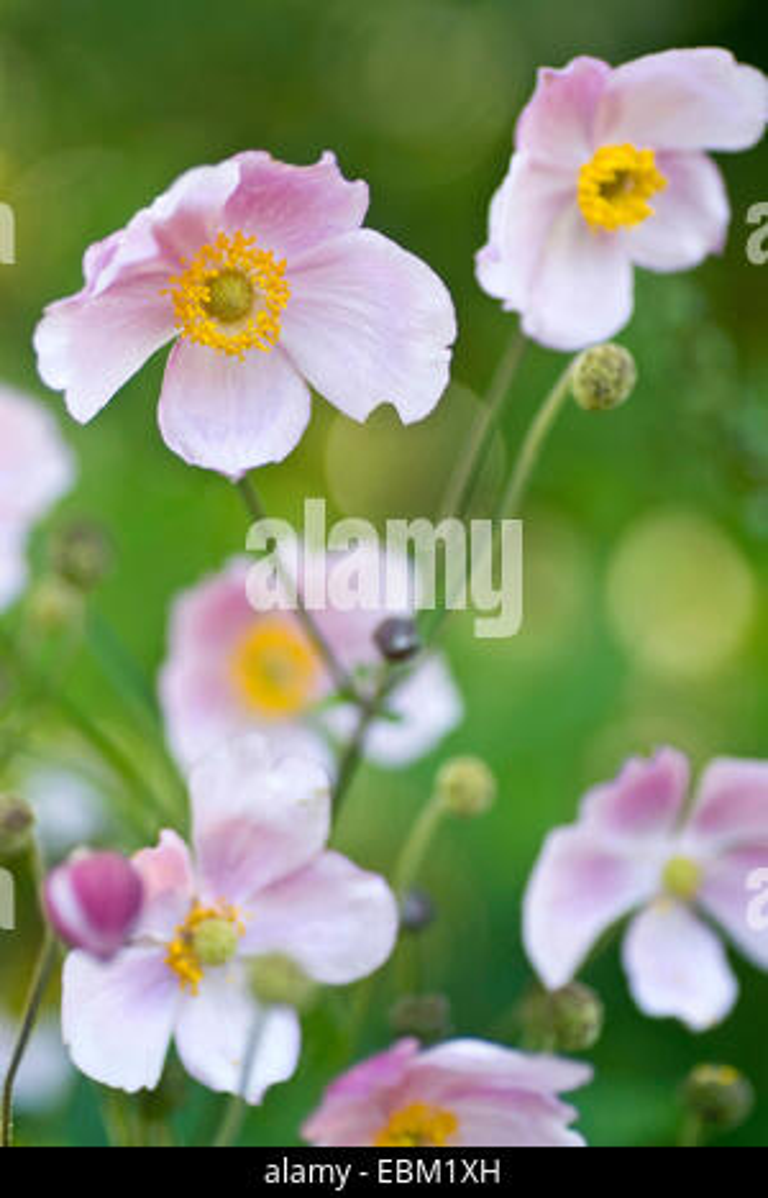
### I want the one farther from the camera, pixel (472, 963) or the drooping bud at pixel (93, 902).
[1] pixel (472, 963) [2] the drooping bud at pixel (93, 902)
1

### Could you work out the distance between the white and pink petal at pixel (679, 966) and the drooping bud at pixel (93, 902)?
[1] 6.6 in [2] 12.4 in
1

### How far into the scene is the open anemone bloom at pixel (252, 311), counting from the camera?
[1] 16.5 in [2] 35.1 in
1

